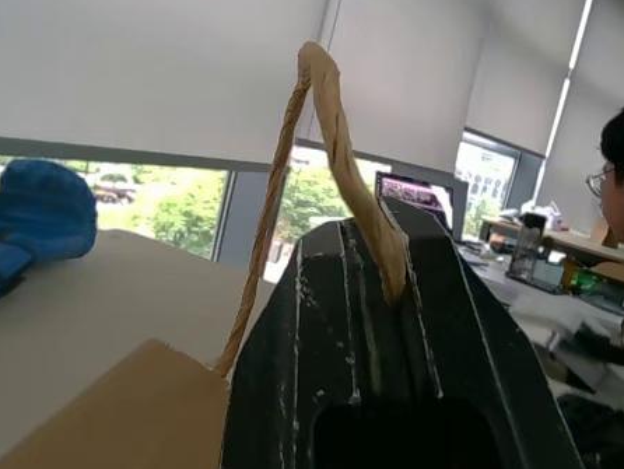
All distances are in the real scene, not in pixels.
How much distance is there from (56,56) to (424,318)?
0.958 metres

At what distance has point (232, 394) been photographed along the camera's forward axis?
0.212 ft

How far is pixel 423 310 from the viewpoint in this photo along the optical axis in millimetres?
64

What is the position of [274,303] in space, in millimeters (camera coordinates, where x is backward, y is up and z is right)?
(-69, -8, -5)

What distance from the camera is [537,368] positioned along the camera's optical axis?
62 mm

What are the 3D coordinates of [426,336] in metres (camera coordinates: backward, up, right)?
(-0.061, -0.011, 0.012)

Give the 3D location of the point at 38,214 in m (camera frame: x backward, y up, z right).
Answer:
(-0.630, 0.023, -0.313)

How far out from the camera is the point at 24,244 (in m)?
0.557

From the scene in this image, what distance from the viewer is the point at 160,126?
108.8 centimetres

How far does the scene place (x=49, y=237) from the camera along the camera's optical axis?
0.606 meters

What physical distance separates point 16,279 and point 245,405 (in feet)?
1.717

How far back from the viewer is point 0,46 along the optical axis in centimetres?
79.3

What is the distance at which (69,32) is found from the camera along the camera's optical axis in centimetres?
87.6

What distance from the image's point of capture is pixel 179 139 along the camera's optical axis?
113.9cm
